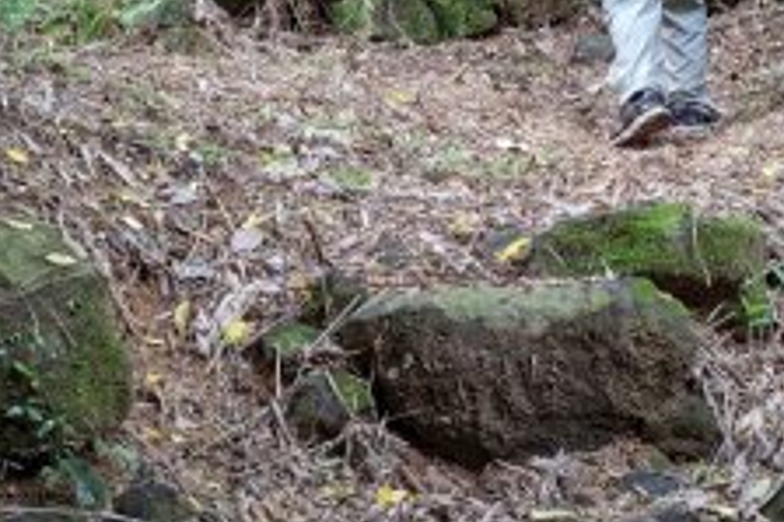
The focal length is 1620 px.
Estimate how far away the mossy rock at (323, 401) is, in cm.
318.8
